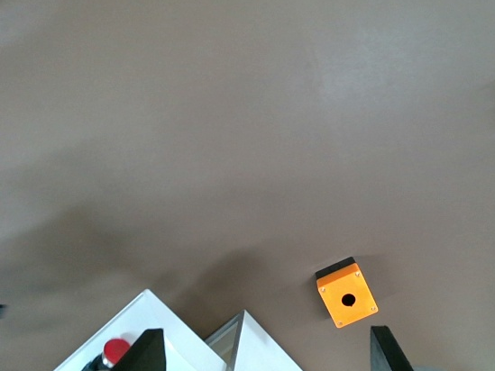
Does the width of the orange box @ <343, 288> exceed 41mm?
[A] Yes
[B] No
A
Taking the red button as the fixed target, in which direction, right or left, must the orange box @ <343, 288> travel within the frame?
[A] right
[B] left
B
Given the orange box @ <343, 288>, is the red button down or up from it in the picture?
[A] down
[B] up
A
